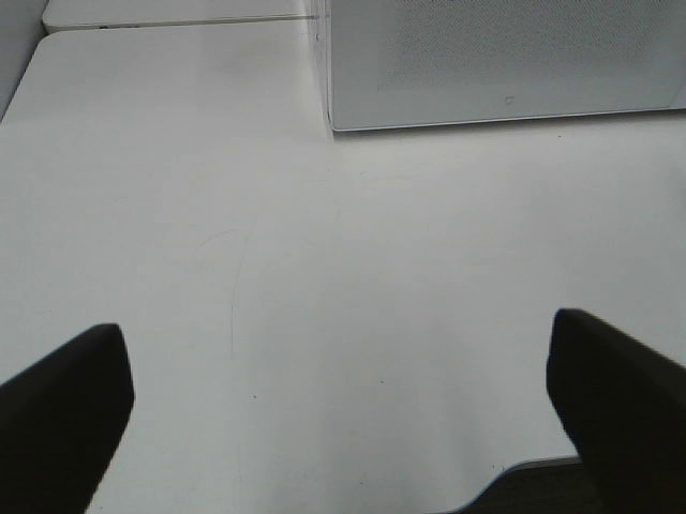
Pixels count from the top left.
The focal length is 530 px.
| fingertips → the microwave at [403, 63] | 41.3cm |
